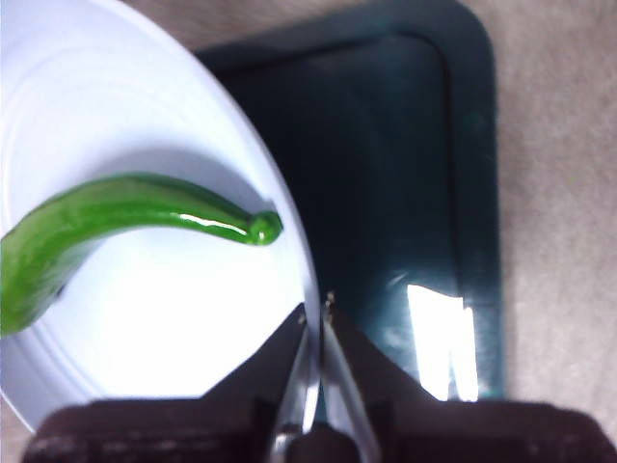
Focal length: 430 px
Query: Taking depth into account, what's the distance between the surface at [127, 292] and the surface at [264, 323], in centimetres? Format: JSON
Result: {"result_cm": 6.9}
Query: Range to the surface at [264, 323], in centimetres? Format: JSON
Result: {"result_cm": 15.8}
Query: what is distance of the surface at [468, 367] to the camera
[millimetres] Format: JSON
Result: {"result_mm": 156}
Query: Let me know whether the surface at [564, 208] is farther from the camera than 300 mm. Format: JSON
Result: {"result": false}
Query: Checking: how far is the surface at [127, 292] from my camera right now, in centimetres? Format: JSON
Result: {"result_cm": 18.7}
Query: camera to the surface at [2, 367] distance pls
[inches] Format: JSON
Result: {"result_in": 7.9}
